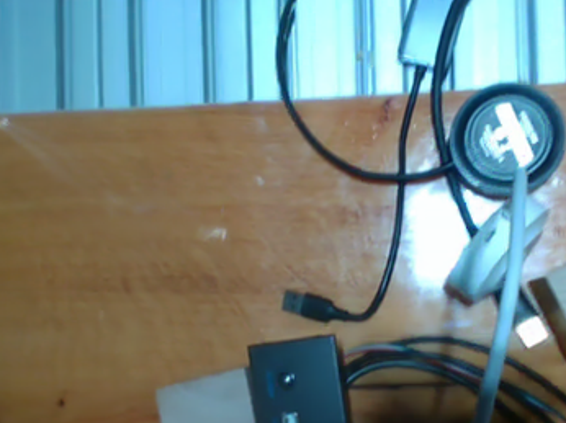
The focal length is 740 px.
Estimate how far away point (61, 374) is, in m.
0.439
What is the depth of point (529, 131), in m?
0.388
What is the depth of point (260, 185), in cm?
42.7
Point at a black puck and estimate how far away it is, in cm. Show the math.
Location: (509, 126)
Edges: (452, 156), (562, 122)
Span in pixels = sqrt((562 - 452)^2 + (156 - 122)^2) = 115 px
True span: about 6.0 cm
Depth = focal length * true span / span in pixels = 740 * 6.0 / 115 = 38.6 cm
